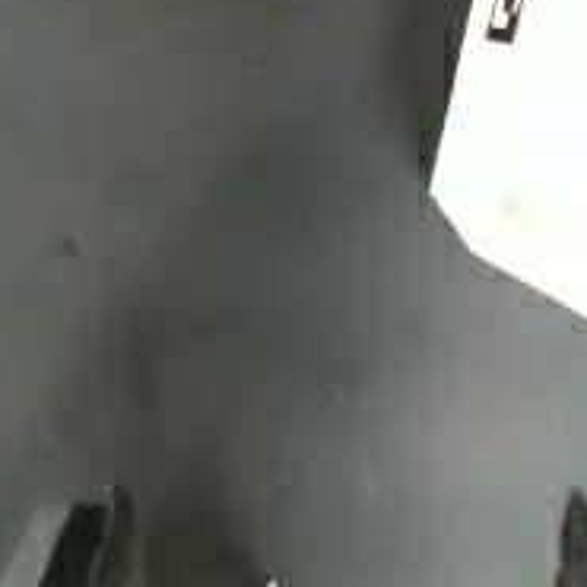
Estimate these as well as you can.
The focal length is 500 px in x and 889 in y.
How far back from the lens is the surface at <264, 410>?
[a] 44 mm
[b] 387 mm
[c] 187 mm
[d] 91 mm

[c] 187 mm

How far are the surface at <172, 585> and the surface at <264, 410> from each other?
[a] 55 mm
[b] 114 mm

[a] 55 mm

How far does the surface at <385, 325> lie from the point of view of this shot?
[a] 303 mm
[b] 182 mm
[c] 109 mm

[b] 182 mm

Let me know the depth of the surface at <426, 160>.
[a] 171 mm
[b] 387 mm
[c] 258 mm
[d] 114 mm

[a] 171 mm

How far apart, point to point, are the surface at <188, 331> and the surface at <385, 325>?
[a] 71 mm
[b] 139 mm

[a] 71 mm

